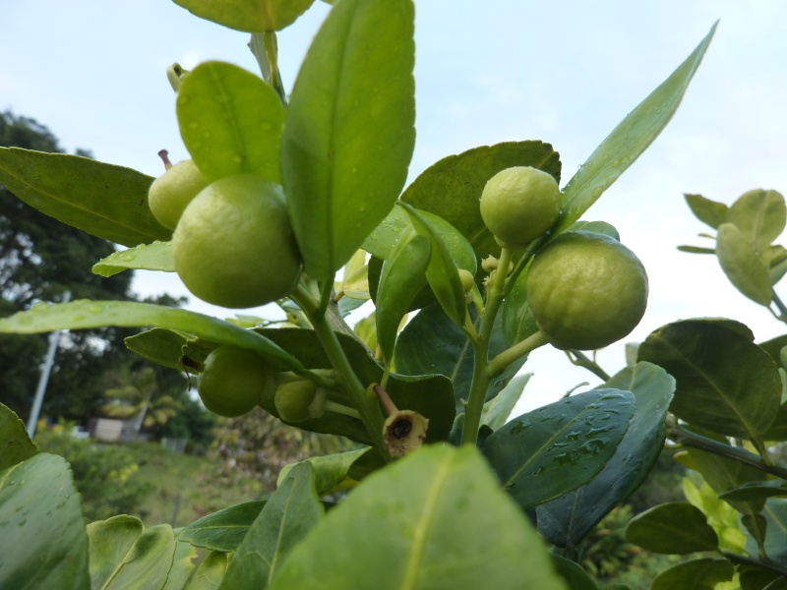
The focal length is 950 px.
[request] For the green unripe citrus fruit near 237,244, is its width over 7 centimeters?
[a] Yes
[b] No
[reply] [b] No
